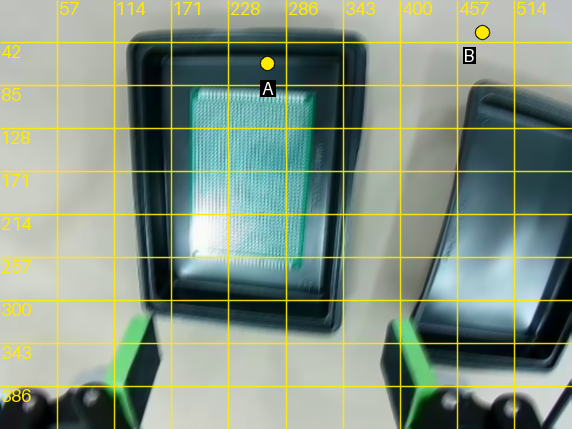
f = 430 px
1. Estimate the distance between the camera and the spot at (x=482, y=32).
231 mm.
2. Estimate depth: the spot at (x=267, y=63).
251 mm.
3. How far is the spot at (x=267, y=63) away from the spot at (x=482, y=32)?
140 mm.
